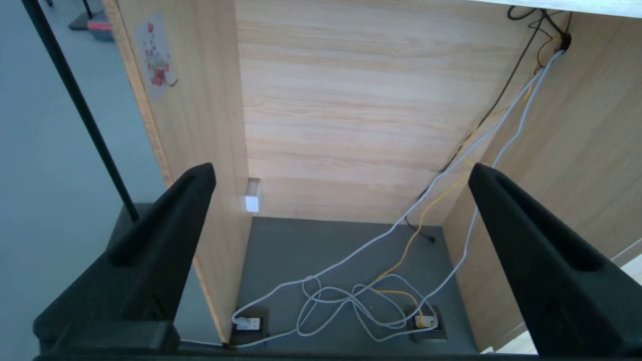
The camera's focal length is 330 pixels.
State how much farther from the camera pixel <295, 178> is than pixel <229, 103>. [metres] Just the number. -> 0.371
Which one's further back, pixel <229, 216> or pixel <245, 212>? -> pixel <245, 212>
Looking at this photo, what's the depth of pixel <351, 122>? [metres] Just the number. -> 0.939
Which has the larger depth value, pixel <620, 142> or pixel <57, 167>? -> pixel <57, 167>
